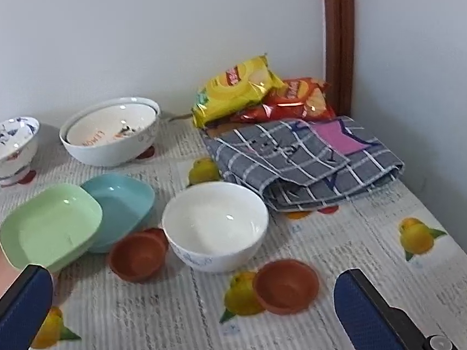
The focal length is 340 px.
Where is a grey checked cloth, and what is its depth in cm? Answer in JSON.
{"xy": [300, 165], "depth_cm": 49.2}
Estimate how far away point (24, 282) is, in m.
0.094
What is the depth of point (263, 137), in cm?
54.0
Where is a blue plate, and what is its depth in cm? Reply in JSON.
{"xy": [126, 199], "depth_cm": 51.7}
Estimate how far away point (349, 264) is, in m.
0.368
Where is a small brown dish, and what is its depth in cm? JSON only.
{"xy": [284, 286], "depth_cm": 35.1}
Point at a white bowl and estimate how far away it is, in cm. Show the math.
Pixel: (214, 225)
Opposite edges: (161, 227), (266, 227)
Apparent size = 266 - 161 = 105 px
True size: about 12.1 cm
Depth = focal length * true size / apparent size = 340 * 12.1 / 105 = 39.2 cm
